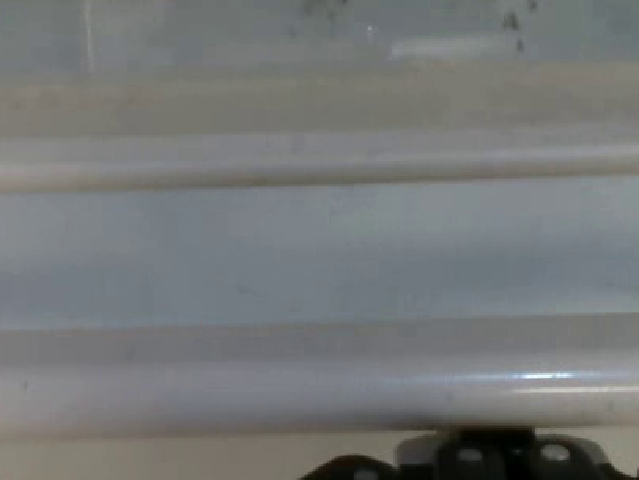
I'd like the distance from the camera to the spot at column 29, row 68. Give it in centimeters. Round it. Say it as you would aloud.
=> Thirty-five centimetres.
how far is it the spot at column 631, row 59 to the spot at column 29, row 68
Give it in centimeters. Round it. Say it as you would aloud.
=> Twenty-two centimetres.
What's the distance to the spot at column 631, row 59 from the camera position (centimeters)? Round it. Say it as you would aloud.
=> Thirty-five centimetres.
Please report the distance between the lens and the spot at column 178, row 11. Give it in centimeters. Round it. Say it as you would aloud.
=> Thirty-six centimetres.
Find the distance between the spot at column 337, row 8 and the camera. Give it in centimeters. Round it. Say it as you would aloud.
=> Thirty-six centimetres.
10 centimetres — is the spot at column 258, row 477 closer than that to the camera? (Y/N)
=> N.
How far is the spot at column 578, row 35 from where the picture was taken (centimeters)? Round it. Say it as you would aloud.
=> Thirty-five centimetres.
